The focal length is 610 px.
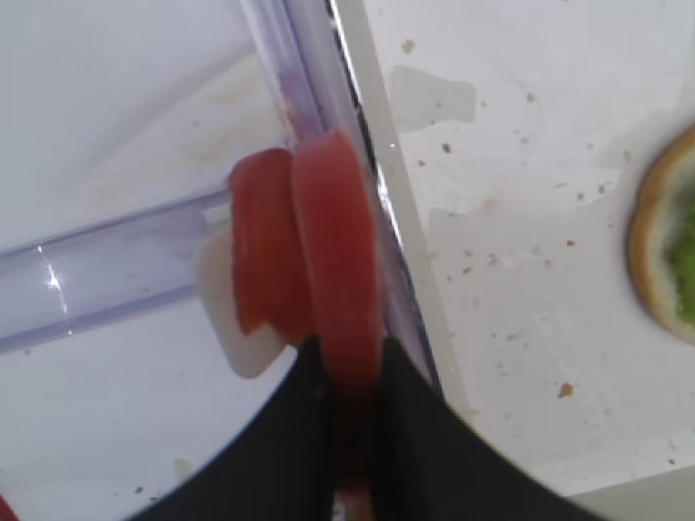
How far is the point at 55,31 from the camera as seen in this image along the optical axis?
6.76 inches

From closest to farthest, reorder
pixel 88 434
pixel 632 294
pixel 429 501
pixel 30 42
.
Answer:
pixel 429 501
pixel 30 42
pixel 632 294
pixel 88 434

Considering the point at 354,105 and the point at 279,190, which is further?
the point at 354,105

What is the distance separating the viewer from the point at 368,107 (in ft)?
0.60

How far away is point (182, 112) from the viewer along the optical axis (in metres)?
0.18

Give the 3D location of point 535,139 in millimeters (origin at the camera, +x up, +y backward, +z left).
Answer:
(38, -189, -58)

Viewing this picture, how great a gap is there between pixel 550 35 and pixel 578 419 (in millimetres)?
145

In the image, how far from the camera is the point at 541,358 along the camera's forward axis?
0.740ft

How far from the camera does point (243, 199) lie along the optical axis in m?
0.14

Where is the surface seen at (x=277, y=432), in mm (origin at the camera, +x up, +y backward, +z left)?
(-23, -83, 9)

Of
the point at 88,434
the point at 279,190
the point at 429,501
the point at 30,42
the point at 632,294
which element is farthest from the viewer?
the point at 88,434

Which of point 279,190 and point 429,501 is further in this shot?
point 279,190

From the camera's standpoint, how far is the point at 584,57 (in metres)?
0.18

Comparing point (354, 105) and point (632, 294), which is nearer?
point (354, 105)

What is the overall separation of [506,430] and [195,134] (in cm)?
16.0

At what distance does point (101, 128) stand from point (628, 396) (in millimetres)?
209

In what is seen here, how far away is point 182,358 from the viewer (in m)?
0.22

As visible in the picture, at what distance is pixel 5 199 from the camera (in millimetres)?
193

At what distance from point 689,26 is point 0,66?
199 millimetres

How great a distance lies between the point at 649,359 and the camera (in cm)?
22.7

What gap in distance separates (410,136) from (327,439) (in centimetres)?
11.8

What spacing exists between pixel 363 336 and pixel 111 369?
0.507ft

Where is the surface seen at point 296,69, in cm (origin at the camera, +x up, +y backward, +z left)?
(5.7, -17.9, 1.5)
